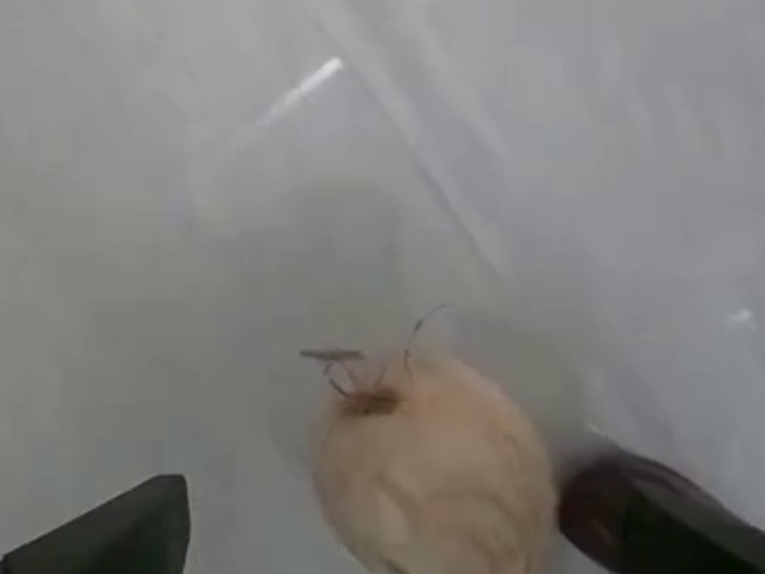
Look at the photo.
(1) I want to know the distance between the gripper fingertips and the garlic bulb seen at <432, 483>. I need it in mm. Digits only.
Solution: 6
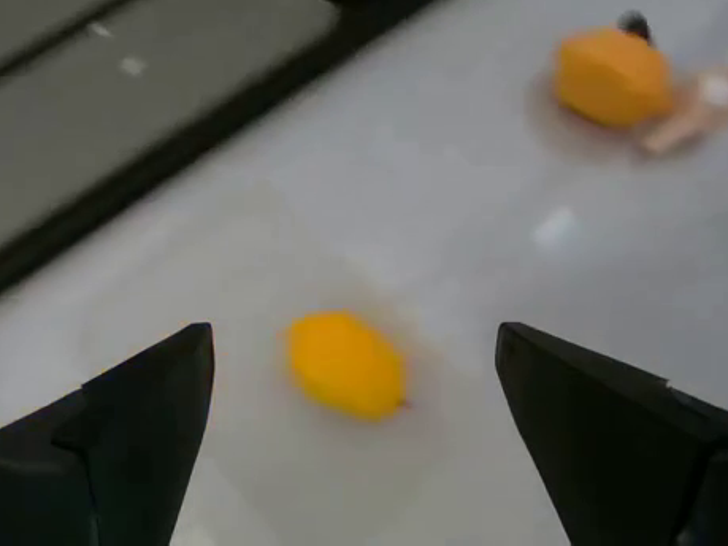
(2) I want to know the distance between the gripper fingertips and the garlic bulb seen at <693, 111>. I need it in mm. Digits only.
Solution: 336
